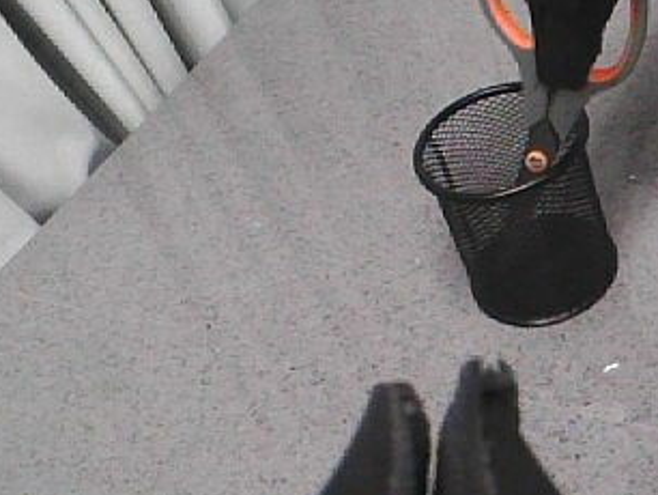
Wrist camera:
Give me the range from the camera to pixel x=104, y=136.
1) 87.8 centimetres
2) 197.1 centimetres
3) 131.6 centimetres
1)
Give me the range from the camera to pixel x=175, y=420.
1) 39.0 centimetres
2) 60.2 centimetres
2)
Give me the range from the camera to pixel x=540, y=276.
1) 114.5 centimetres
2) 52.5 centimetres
2)
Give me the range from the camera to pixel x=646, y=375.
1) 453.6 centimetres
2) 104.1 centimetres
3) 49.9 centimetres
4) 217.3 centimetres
3)
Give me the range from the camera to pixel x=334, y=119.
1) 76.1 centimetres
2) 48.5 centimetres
1)
